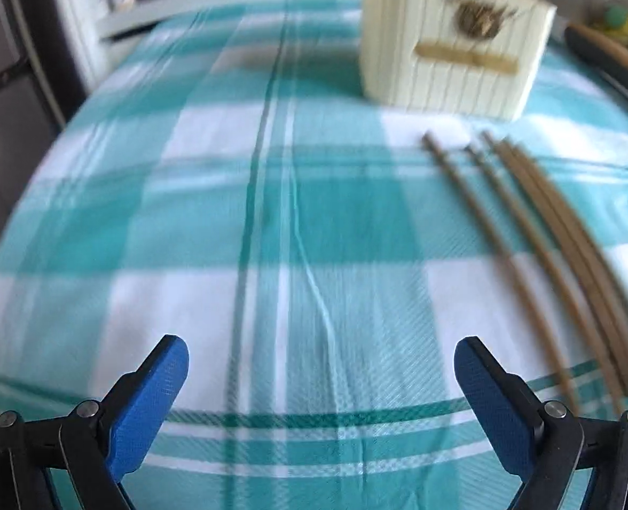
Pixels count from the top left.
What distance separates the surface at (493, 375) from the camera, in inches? The camera is 3.2 inches from the surface at (493, 375).
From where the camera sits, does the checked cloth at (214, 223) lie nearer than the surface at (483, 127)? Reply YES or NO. YES
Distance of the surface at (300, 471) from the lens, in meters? Maybe 0.115 meters.
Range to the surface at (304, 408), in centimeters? The depth is 13.1 centimeters.
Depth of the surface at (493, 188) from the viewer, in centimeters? 20.5 centimeters.
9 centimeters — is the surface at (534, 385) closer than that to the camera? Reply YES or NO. NO
